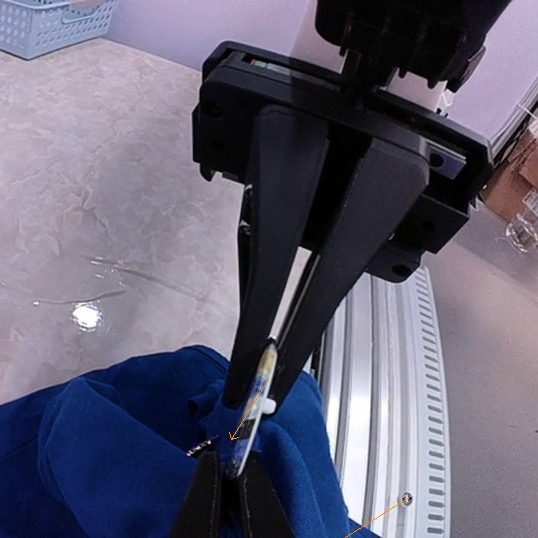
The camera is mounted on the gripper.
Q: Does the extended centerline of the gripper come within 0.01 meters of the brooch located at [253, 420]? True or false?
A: False.
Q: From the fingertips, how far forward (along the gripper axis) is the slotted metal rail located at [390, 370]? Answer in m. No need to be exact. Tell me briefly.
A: Something like 0.18 meters.
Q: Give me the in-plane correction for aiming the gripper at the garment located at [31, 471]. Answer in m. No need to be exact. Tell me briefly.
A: It needs 0.10 meters to the left and 0.08 meters down.
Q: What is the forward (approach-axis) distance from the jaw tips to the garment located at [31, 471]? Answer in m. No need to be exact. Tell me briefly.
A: Close to 0.05 meters.
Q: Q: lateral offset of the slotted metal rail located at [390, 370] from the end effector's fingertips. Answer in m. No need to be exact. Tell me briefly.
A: Approximately 0.14 meters to the right.
